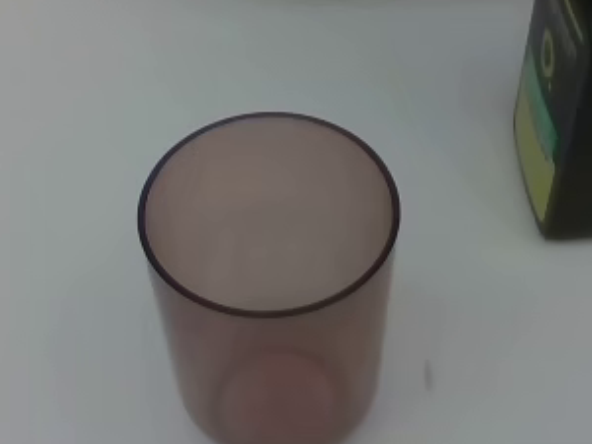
Q: Compare the depth of the spot at pixel [437, 352] and the spot at pixel [290, 350]; which is closer to the camera?
A: the spot at pixel [290, 350]
Q: how far between the spot at pixel [290, 350] and the spot at pixel [113, 415]
A: 0.093 m
Q: How far would I have to move to get from the spot at pixel [256, 360] to the spot at pixel [142, 140] in a straight line?
A: 0.163 m
